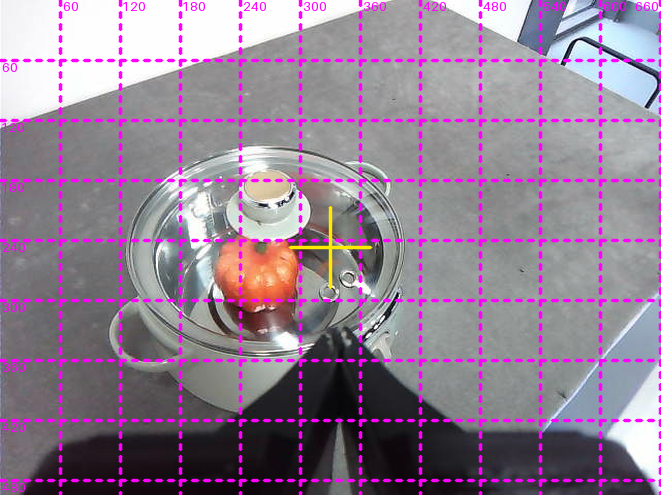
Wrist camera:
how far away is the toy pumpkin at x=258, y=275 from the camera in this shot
17.0 inches

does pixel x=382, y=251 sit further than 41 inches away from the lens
No

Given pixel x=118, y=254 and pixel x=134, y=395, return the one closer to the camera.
Pixel x=134, y=395

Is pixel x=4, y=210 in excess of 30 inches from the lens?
No

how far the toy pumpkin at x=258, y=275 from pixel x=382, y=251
4.6 inches

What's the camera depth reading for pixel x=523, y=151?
29.6 inches

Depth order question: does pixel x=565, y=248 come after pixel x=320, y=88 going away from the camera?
No

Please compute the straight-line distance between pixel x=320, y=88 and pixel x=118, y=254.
18.2 inches

